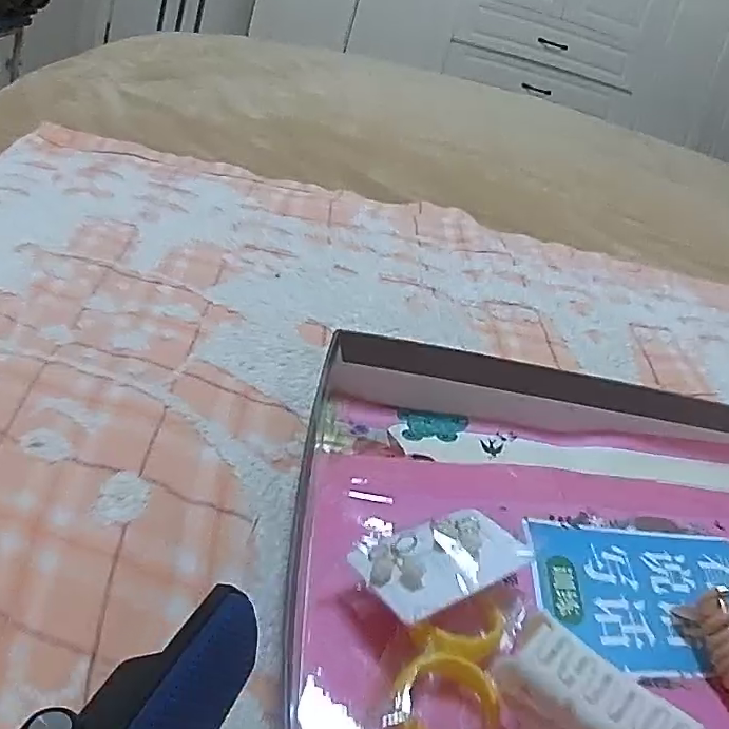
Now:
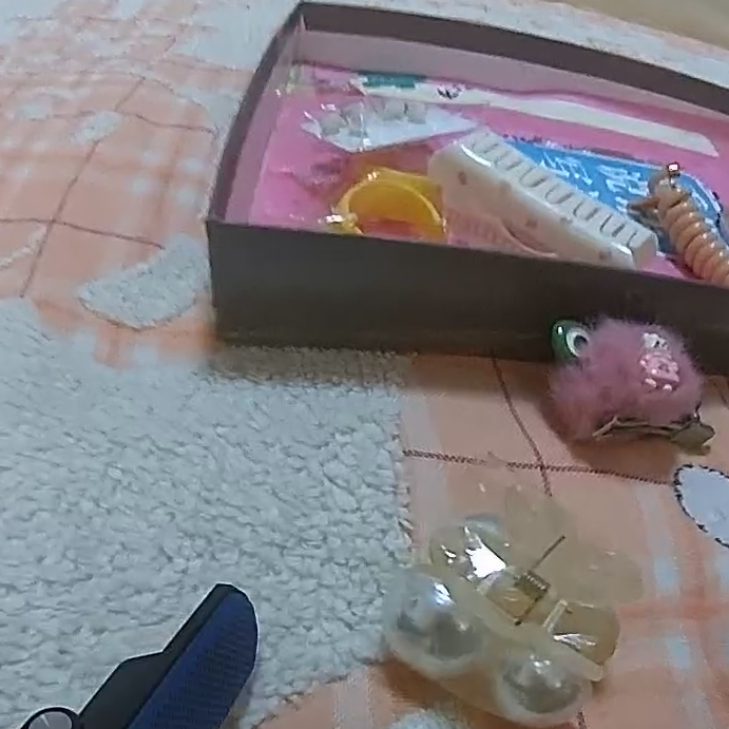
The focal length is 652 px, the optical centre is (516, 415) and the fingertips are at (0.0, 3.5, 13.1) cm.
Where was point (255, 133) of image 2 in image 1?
[304, 567]
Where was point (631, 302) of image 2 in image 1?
out of view
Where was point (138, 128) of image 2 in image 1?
[167, 508]
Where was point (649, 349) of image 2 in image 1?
out of view
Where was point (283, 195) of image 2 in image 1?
[333, 646]
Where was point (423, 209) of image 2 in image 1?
[477, 680]
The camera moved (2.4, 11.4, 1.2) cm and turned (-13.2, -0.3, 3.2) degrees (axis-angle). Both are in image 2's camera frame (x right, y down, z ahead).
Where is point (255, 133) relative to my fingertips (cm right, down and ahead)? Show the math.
In image 1: (304, 567)
Lens distortion: too large to triangulate
Depth ≈ 21.2 cm
Right of the camera ≈ -9.7 cm
Down from the camera ≈ -10.5 cm
From the fingertips = (right, down, depth) - fingertips = (-9.7, -10.5, 21.2) - (0.0, 3.5, 13.1) = (-9.7, -14.0, 8.1) cm
Would closing now pinch that exact spot? no
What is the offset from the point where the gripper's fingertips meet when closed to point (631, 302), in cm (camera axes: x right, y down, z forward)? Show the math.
In image 1: out of view, so can't triangulate
Depth ≈ 18.5 cm
Right of the camera = (x - centre x) * depth / focal length = (631 - 516) * 18.5 / 652 = 3.3 cm
Down from the camera = (y - centre y) * depth / focal length = (302 - 415) * 18.5 / 652 = -3.2 cm
From the fingertips = (right, down, depth) - fingertips = (3.3, -3.2, 18.5) - (0.0, 3.5, 13.1) = (3.3, -6.7, 5.4) cm
Would closing now pinch that exact spot? no
